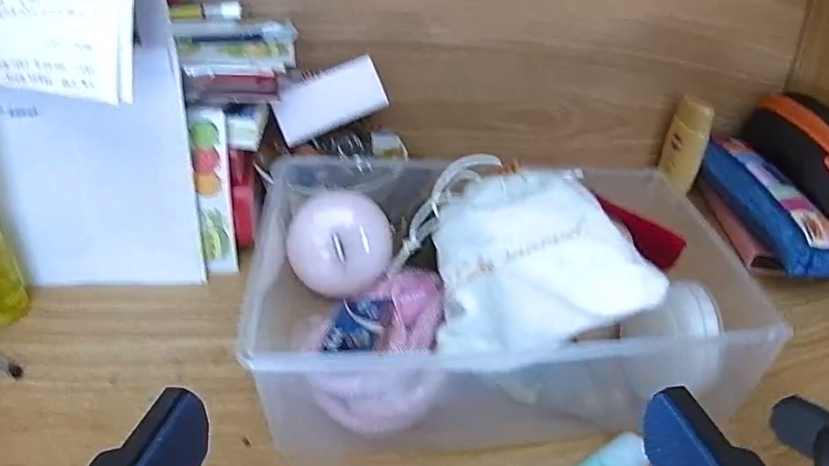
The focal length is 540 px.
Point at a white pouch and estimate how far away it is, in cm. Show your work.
Pixel: (536, 270)
Edge pixels: (439, 262), (638, 253)
Apparent size = √((638 - 439)² + (262 - 253)²) = 199 px
True size ≈ 9.3 cm
Depth = focal length × true size / apparent size = 540 × 9.3 / 199 = 25.2 cm
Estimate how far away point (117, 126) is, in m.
0.257
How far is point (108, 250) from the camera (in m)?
0.300
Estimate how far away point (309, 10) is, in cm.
36.5
